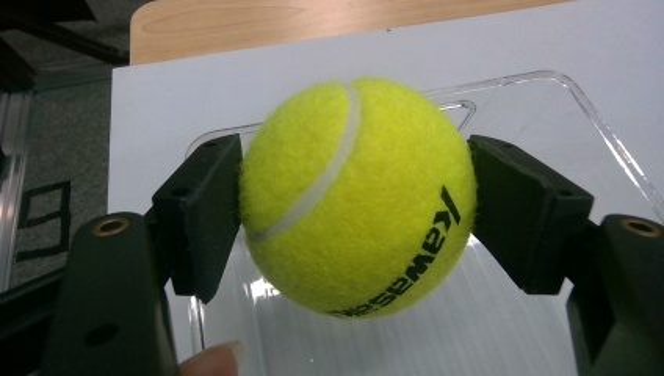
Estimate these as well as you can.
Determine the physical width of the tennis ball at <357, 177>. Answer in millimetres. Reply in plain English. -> The tennis ball at <357, 177> measures 65 millimetres across.
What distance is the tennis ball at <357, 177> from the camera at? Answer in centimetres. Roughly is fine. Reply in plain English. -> The tennis ball at <357, 177> sits 8 centimetres from the camera.
